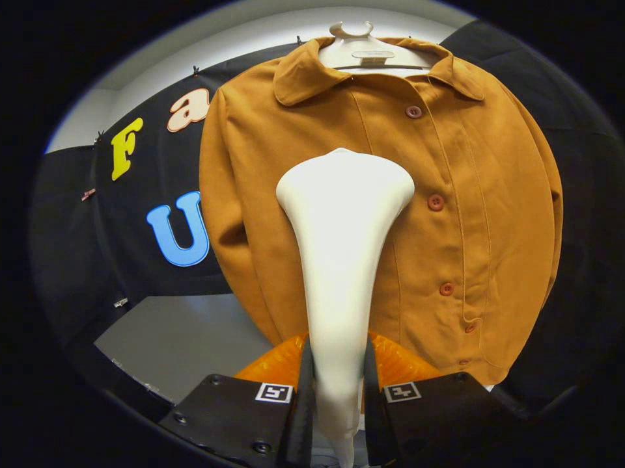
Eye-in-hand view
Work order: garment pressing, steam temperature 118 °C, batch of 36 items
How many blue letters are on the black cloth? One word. One
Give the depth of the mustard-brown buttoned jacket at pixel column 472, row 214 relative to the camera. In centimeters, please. The mustard-brown buttoned jacket at pixel column 472, row 214 sits about 15.9 cm away.
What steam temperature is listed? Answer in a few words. 118 °C
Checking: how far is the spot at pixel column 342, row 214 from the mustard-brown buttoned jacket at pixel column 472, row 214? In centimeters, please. Approximately 13.5 cm.
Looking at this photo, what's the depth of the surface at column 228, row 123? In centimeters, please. Close to 18.6 cm.
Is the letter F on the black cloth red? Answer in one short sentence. No, the letter F is yellow.
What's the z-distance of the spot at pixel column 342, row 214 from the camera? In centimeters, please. Roughly 12.7 cm.
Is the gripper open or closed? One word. Closed
